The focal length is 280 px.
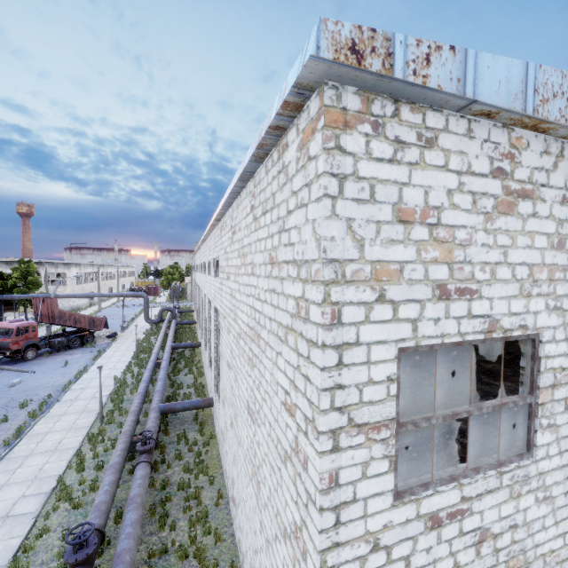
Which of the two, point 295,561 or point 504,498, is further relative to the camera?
point 504,498

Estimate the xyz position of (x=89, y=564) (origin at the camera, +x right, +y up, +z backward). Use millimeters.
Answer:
(-5086, -7333, -7414)

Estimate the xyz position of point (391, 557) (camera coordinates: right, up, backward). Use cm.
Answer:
(145, -369, -382)

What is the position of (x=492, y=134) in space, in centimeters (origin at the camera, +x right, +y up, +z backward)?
(295, 212, -403)

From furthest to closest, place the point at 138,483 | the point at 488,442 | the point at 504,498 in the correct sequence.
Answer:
the point at 138,483 → the point at 488,442 → the point at 504,498

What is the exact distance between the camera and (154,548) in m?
9.03

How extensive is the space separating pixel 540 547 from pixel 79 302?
7158 cm

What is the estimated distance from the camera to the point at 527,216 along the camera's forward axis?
4.36m

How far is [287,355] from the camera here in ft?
14.5

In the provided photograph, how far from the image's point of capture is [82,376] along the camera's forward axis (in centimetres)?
2330

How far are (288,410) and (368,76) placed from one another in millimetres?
4477

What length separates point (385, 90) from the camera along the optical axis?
11.0 ft

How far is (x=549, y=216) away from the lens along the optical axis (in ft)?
14.9

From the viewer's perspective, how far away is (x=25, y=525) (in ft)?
32.2

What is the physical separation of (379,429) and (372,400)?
16.5 inches

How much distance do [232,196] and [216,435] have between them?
12.7 metres

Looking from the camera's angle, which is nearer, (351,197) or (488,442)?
(351,197)

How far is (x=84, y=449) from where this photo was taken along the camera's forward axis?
1396 cm

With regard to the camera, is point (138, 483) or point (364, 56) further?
point (138, 483)

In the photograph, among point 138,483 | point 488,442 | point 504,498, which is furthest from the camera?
point 138,483

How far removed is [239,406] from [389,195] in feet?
24.3

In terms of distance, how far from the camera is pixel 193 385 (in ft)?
69.7

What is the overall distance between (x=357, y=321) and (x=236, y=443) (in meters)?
7.67
